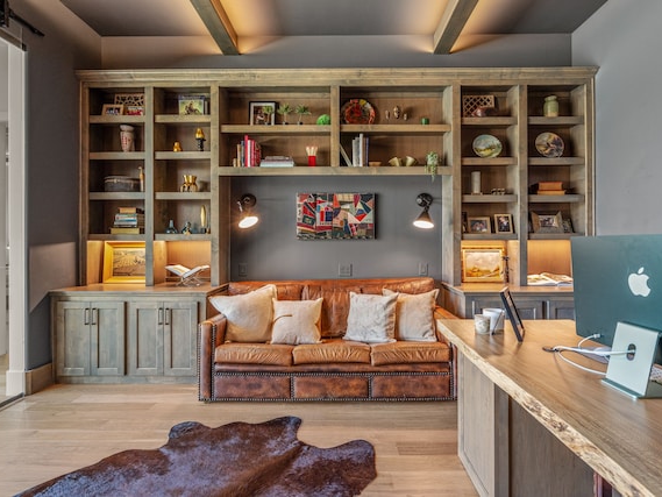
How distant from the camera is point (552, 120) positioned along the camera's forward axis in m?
3.84

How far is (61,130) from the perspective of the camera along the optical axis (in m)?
3.76

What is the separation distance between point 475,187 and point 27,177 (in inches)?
157

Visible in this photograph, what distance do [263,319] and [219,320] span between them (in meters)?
0.37

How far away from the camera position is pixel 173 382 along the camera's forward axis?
3650mm

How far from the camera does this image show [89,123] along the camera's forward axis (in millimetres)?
4040

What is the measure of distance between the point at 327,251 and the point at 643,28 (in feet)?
10.6

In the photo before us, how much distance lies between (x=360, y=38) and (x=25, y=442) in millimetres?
4369

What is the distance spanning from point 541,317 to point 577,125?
76.5 inches

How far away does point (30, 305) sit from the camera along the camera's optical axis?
11.4ft

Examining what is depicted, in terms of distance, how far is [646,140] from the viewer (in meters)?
3.08

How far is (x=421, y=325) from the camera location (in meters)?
3.46

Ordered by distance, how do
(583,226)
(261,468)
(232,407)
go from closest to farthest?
(261,468) < (232,407) < (583,226)

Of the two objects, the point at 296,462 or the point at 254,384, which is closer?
the point at 296,462

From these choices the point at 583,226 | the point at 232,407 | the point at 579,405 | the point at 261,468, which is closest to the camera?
the point at 579,405

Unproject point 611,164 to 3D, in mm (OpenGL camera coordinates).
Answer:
(2500, 747, -3541)

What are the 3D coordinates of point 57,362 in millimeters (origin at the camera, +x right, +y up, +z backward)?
(-2433, -1016, -3668)

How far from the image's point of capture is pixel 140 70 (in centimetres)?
389

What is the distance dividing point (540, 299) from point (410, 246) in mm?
1323

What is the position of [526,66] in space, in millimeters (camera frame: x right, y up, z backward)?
(2028, 1881, -4141)

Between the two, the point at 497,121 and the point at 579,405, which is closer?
the point at 579,405

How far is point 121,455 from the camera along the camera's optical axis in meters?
2.47

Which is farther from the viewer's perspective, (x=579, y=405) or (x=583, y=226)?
(x=583, y=226)
